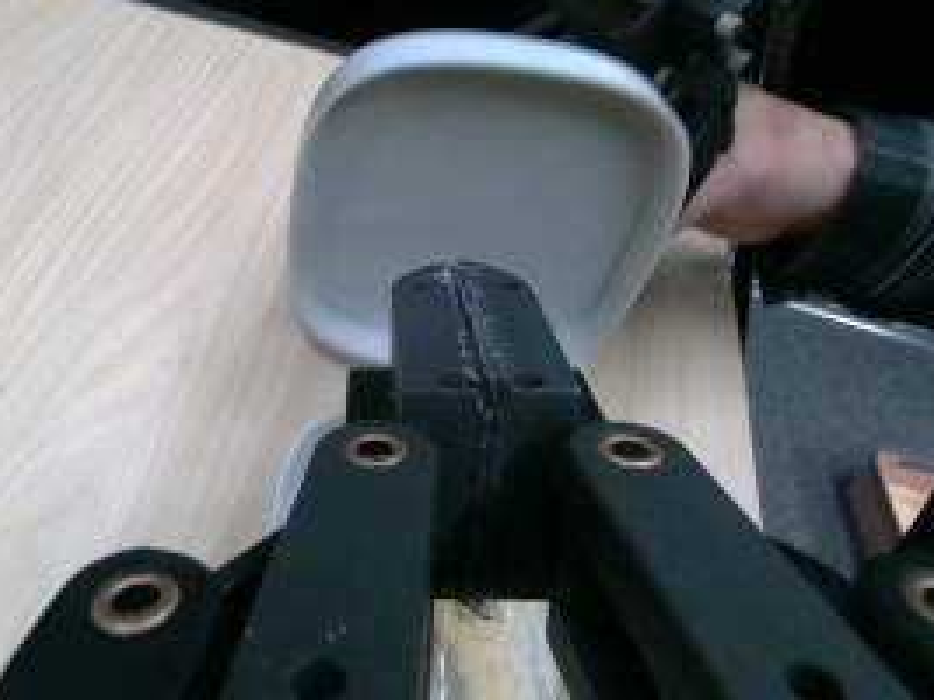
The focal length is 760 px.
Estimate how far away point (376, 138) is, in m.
0.139
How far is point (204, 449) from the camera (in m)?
0.269
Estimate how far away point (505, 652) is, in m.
0.234
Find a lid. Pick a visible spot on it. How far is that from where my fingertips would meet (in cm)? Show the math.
Where the fingertips would meet: at (453, 330), depth ≈ 11.4 cm
Lid: at (494, 148), depth ≈ 14.3 cm
Forward = object depth − fingertip depth = 14.3 − 11.4 = 2.9 cm
Right of the fingertips ≈ 1.0 cm
Down from the fingertips ≈ -3.2 cm
Total distance = √(forward² + right² + down²) = √(2.9² + 1.0² + (-3.2)²) = 4.4 cm
